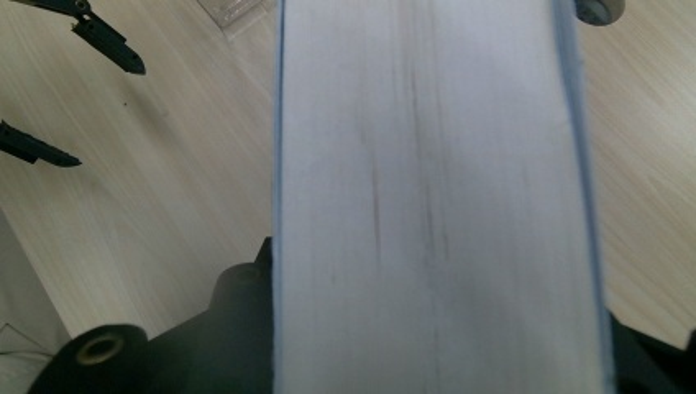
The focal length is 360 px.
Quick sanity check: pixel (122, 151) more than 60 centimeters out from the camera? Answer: No
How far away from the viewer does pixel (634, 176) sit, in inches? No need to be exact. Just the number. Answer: 11
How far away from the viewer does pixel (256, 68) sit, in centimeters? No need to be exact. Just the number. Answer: 31
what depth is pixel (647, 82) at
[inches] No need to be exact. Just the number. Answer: 12
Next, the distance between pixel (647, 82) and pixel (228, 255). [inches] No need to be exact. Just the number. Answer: 15
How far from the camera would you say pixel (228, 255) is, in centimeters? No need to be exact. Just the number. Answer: 28
